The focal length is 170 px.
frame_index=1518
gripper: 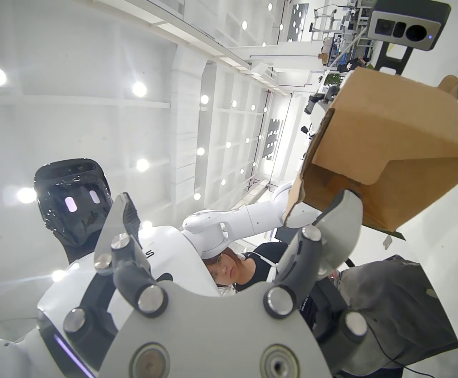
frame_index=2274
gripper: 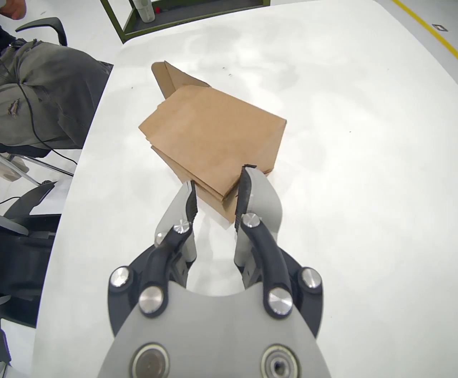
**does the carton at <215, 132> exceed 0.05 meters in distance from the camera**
Yes

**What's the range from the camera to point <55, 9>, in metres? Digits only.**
2.64

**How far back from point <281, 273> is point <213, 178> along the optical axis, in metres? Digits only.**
0.05

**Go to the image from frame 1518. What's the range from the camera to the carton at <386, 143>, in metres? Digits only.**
0.10

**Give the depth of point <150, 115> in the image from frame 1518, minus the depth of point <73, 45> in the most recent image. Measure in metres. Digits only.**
2.10

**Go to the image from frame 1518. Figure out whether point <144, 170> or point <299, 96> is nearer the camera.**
point <144, 170>

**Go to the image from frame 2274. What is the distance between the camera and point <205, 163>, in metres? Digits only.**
0.12

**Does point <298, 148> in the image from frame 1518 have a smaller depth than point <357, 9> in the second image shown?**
No

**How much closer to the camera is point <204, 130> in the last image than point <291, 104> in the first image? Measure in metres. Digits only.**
6.15

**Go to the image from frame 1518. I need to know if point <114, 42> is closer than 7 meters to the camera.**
Yes

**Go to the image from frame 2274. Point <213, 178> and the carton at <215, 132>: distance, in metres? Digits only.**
0.04

